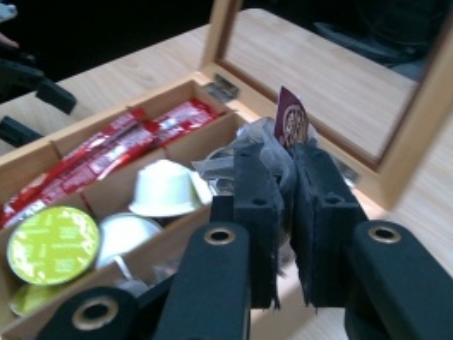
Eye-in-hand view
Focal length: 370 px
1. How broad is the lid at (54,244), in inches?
2.1
